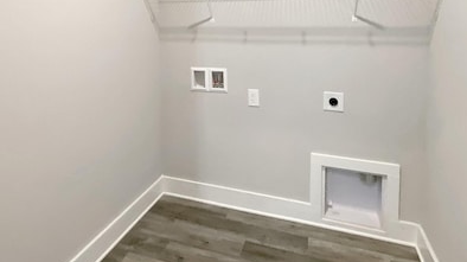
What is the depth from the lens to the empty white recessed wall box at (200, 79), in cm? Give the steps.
Edge pixels: (199, 67), (199, 90)
Actual size across the view ≈ 16.9 cm
Size in pixels = 90 - 67 = 23 px
Focal length ≈ 350 px
Depth = focal length × actual size / size in pixels = 350 × 16.9 / 23 = 257.2 cm
